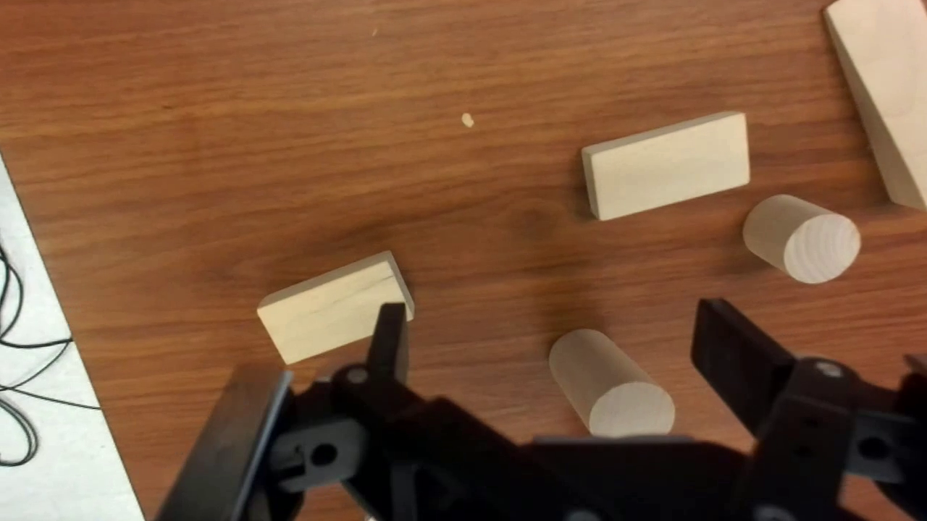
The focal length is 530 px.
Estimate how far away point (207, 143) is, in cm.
21.8
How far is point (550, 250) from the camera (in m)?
0.238
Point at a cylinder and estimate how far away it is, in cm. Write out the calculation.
Pixel: (623, 406)
Edges: (581, 419), (634, 362)
Size in pixels = sqrt((634 - 581)^2 + (419 - 362)^2) = 78 px
Physical size ≈ 3.1 cm
Depth = focal length * physical size / size in pixels = 530 * 3.1 / 78 = 21.1 cm
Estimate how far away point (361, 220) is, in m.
0.231
